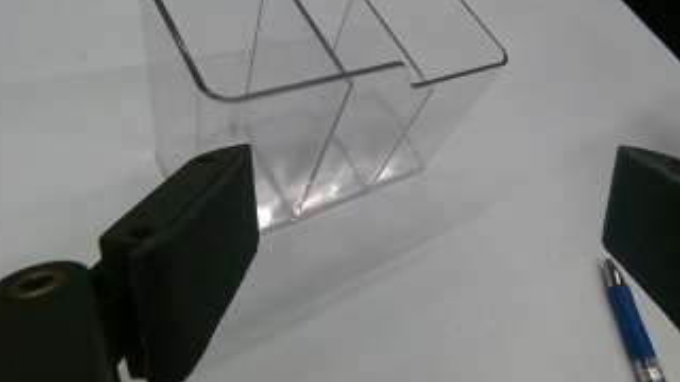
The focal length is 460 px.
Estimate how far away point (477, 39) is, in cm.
19.9
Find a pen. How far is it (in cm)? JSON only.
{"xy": [647, 368], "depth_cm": 23.0}
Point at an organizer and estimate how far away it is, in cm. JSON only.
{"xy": [324, 56], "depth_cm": 17.9}
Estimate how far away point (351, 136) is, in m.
0.170
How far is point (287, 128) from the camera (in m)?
0.139
